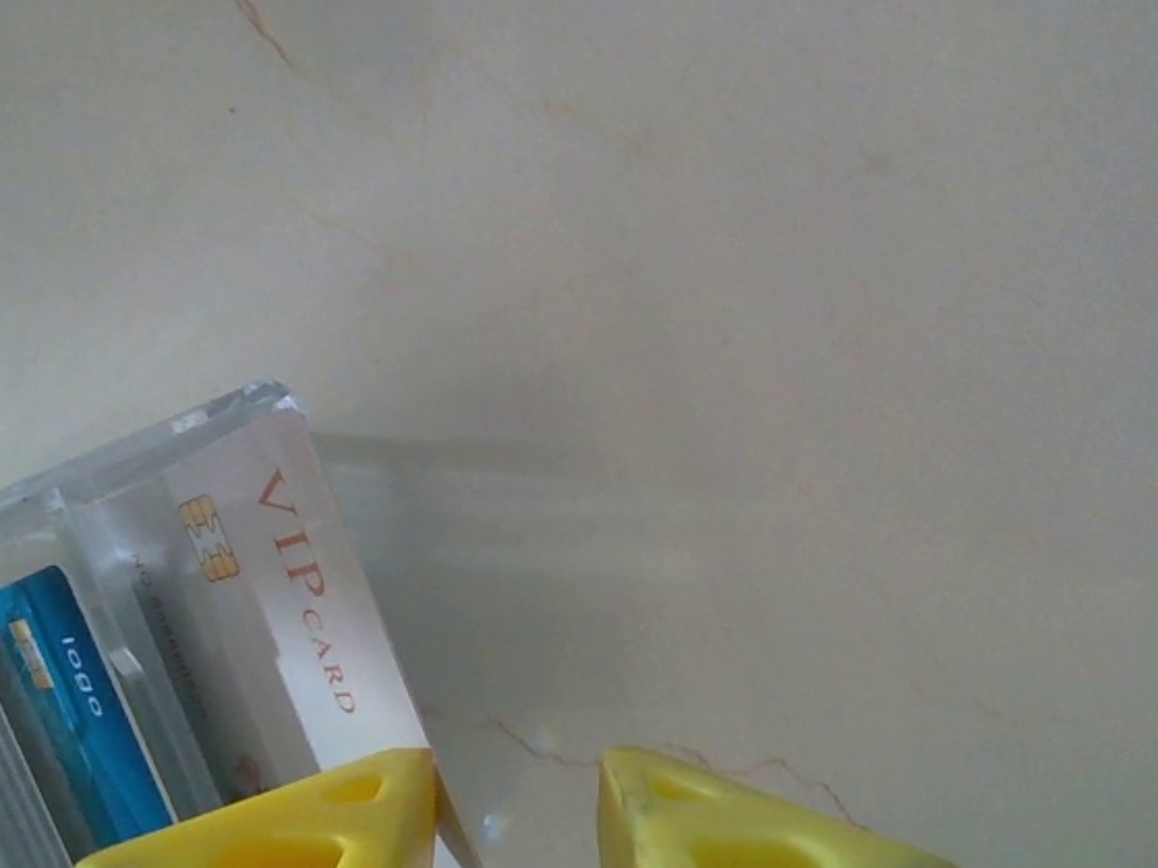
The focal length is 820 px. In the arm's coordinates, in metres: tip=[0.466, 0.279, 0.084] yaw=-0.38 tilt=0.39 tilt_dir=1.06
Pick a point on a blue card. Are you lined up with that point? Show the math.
Blue card: pixel (59, 695)
Going straight down, the gripper lands at: (499, 645)
Offset right in the image ≈ -0.064 m
Offset up in the image ≈ 0.004 m
Image right, in the arm's axes = (cos(yaw), sin(yaw)) = (cos(-0.38), sin(-0.38)) = (0.929, -0.371)
Image up, in the arm's axes = (-sin(yaw), cos(yaw)) = (0.371, 0.929)
Move = offset right × image right + offset up × image up = -0.064 × (0.929, -0.371) + 0.004 × (0.371, 0.929) = (-0.058, 0.027) m
Target = tip + move = (0.466, 0.279) + (-0.058, 0.027) = (0.408, 0.306) m
Distance to move = √((-0.058)² + 0.027²) = 0.064 m
Lined up (within 0.02 m)? 0.064 ≥ 0.02, so no
